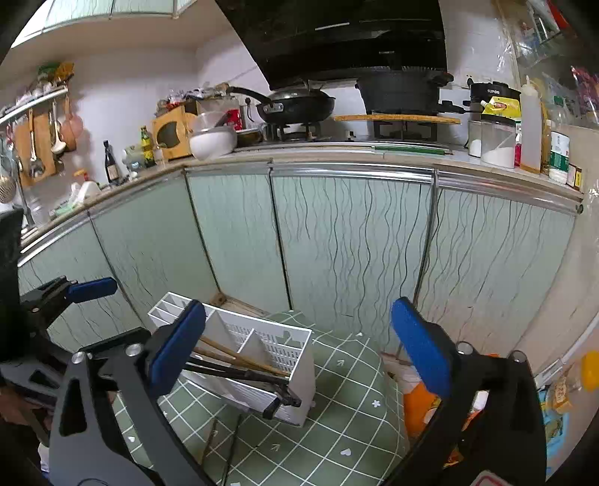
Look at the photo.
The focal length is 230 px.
Relative to the camera, is pixel (371, 344) farther off than pixel (379, 196)? -> No.
How much larger is the depth of pixel (220, 219) than that of pixel (391, 400) in m? -> Depth difference is 0.551 metres.
How far from pixel (379, 196) is pixel (371, 344) in m? -> Estimated: 0.343 metres.
